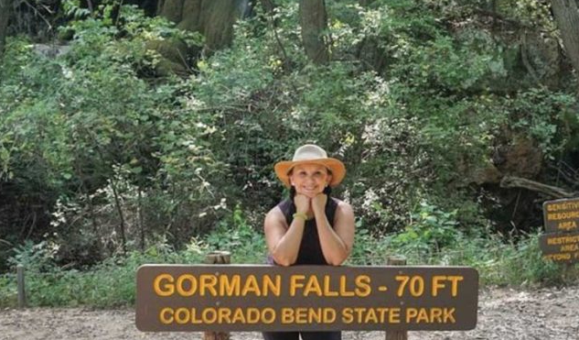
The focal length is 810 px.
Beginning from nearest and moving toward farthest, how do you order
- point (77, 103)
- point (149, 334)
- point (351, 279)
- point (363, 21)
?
point (351, 279) < point (149, 334) < point (77, 103) < point (363, 21)

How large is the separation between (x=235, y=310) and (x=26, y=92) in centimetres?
865

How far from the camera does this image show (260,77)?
12.3m

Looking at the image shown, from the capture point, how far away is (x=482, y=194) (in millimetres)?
13623

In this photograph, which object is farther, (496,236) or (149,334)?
(496,236)

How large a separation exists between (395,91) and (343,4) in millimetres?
2122

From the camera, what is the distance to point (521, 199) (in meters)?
14.8

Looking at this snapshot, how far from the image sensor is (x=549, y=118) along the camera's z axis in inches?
520

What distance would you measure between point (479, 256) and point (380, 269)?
6.13 m

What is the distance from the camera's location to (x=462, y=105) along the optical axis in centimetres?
1277

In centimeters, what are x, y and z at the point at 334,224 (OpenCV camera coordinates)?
(21, 26, 388)

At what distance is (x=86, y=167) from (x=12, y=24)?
10669 millimetres

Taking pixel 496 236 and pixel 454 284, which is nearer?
pixel 454 284

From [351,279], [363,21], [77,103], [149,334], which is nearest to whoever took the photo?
[351,279]

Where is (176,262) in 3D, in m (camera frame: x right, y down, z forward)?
(-1.33, 1.09, 9.66)

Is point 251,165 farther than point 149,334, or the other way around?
point 251,165

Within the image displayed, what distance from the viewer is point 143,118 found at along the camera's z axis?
10.9 meters

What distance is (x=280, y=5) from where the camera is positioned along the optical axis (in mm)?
14556

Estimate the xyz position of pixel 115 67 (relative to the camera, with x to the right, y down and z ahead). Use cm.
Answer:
(-234, -138, 1109)

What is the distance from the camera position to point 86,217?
12.6 metres

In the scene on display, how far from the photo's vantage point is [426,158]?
12409 mm

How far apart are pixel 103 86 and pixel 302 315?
25.7ft

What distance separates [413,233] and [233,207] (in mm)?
3087
